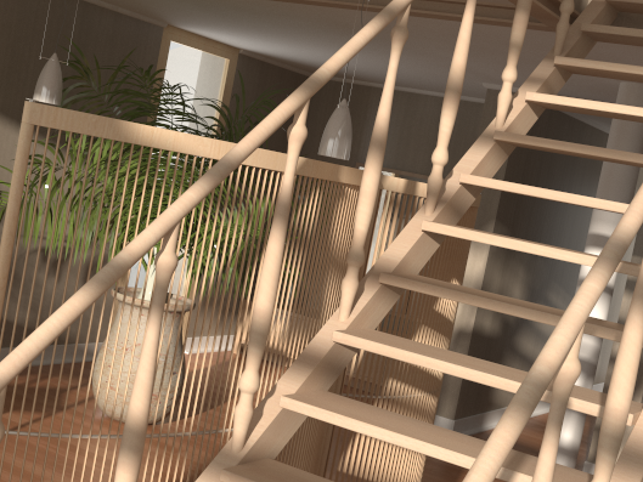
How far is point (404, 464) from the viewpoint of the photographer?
4030mm

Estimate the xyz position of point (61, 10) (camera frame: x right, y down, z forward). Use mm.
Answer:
(-1605, -1426, 6753)

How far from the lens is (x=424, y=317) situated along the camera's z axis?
12.9ft

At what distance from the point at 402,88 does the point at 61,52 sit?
3.00 meters

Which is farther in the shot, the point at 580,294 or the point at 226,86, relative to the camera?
the point at 226,86

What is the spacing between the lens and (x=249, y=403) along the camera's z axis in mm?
2746

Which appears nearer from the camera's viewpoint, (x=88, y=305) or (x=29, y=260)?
(x=88, y=305)

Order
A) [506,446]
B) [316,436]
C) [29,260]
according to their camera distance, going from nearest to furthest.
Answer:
[506,446]
[316,436]
[29,260]

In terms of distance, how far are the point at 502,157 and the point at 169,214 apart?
1757 mm

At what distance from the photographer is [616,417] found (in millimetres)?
2245

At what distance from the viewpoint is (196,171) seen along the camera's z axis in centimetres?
584

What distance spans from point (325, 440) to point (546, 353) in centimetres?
205

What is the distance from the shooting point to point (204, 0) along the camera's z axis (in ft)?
19.6

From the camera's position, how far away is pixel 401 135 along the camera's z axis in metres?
8.79

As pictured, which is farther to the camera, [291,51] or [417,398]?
[291,51]

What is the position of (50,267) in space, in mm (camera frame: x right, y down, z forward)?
(-1766, 176, 7102)

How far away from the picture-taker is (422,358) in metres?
2.86

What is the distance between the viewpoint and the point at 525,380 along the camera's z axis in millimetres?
1761

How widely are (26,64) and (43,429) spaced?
2.26m

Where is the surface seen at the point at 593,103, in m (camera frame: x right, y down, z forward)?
(0.95, -0.48, 3.72)

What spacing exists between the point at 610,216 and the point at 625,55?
1.15 m

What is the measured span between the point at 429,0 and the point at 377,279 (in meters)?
2.11

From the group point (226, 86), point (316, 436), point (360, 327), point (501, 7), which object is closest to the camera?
point (360, 327)
